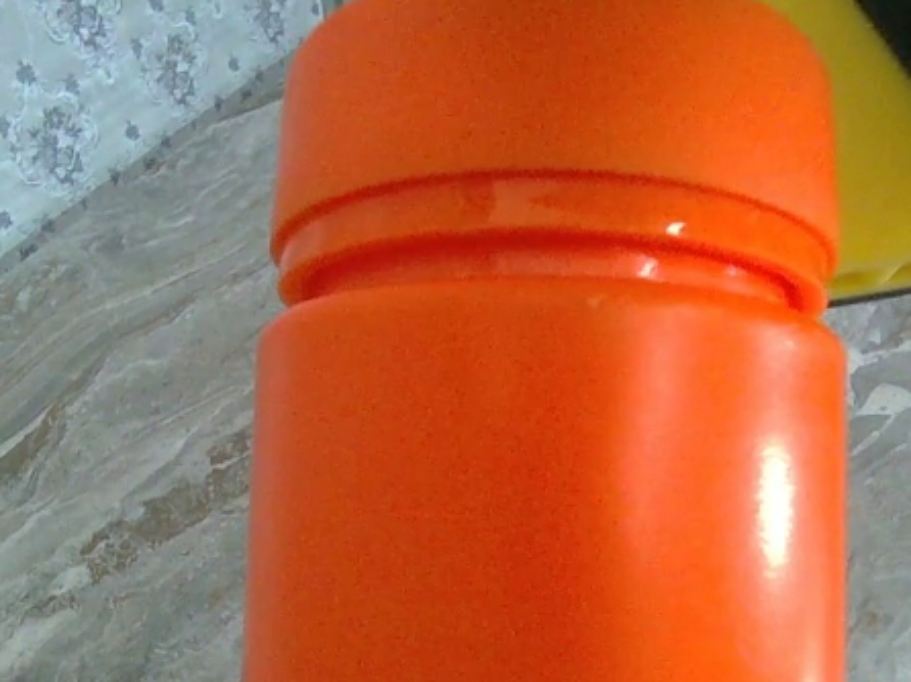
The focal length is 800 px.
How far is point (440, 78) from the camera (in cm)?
5.5
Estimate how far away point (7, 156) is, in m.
0.479
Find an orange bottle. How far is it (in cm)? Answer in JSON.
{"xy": [544, 678], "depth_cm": 5.2}
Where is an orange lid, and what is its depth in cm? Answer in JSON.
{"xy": [644, 76], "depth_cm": 5.4}
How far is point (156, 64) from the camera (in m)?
0.558
